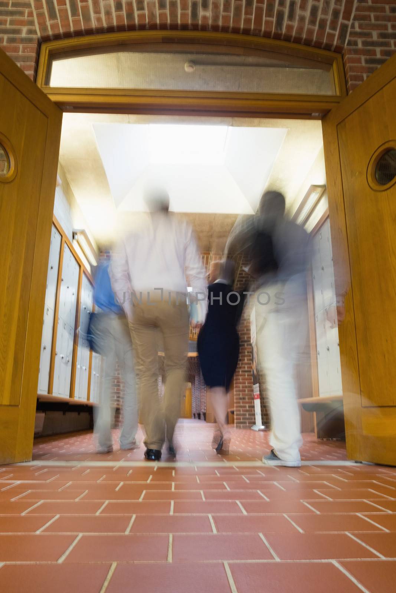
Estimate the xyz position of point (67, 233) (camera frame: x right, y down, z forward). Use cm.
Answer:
(-187, -91, 609)

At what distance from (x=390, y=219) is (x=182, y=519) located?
191 cm

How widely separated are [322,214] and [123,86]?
11.2ft

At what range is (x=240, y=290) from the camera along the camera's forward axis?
306 cm

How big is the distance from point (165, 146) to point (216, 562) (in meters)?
5.28

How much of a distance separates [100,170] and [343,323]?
438cm

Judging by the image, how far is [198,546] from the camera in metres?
0.94

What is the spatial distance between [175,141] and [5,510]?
4.88 m

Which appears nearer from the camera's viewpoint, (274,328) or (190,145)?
(274,328)

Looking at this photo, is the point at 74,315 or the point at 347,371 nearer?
the point at 347,371

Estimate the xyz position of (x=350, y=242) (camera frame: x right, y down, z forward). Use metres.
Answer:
(0.92, -0.32, 2.56)

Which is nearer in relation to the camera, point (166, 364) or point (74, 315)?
point (166, 364)

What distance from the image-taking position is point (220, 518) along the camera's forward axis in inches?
46.1

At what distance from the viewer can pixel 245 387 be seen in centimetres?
766

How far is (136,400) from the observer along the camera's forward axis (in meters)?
3.23

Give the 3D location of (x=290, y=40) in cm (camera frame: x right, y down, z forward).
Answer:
(64, -178, 294)

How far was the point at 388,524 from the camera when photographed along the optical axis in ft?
3.66

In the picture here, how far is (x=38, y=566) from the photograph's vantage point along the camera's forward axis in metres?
0.81

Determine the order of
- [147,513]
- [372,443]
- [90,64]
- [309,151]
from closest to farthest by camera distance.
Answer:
[147,513]
[372,443]
[90,64]
[309,151]

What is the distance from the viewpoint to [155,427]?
2.38 m

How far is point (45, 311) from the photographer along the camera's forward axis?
4.88m

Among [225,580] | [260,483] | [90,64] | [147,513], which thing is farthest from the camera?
[90,64]

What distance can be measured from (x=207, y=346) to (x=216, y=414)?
1.60ft
